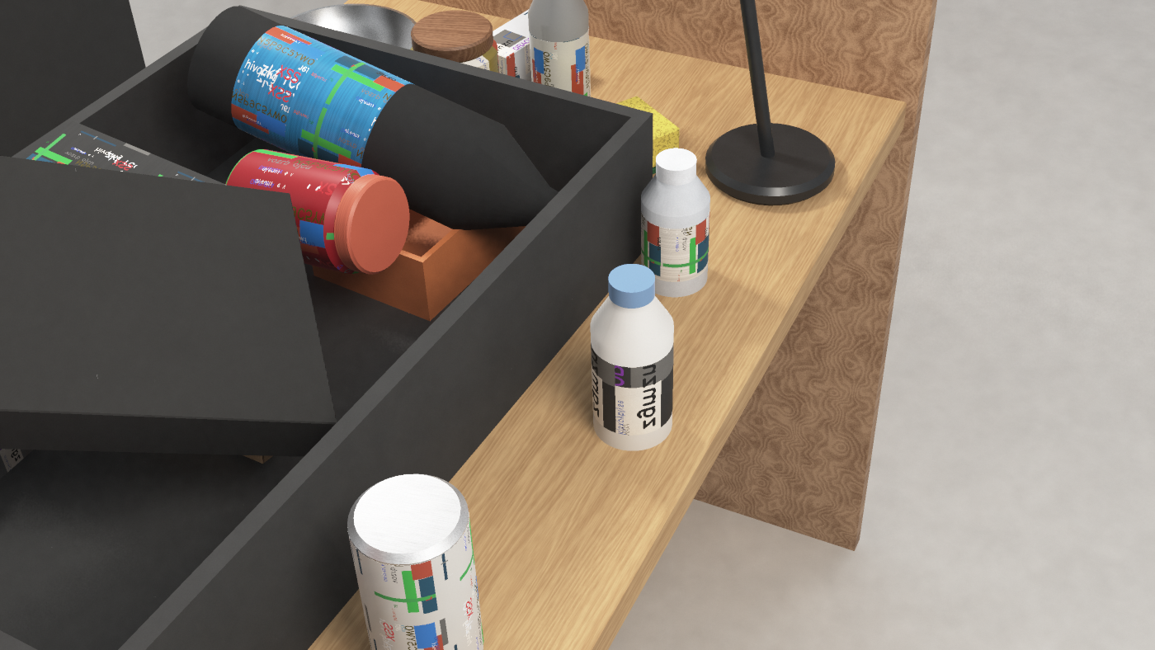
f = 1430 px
* **camera range to the bottle seen at 676,225 (meters):** 1.06
* **depth to the can seen at 416,565 (meters):** 0.76
* **the spot at pixel 193,156 vs the spot at pixel 114,492 depth delta (meters):** 0.27
* **depth at the spot at pixel 1006,586 (meters):** 1.66
* **larger camera distance the spot at pixel 727,52 or the spot at pixel 534,479:** spot at pixel 727,52
* **the spot at pixel 991,120 camera depth (meters):** 2.42
* **the spot at pixel 311,29 depth value (meters):** 1.20
